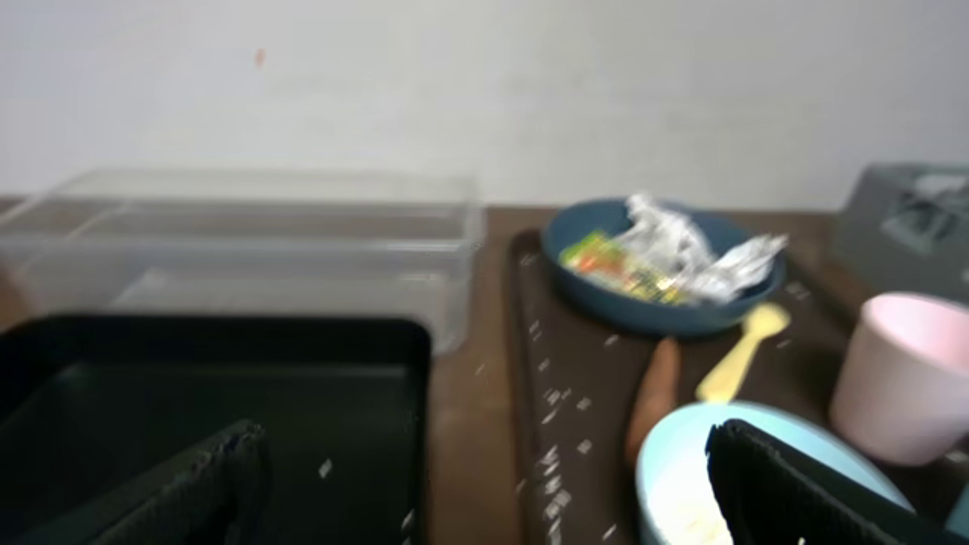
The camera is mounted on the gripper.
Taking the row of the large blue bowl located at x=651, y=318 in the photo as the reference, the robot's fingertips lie below it.
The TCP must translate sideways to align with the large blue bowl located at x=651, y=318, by 0.12 meters to the right.
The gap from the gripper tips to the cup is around 0.30 meters.
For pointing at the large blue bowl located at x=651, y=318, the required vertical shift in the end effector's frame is down.
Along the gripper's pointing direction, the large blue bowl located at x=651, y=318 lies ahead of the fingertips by 0.25 meters.
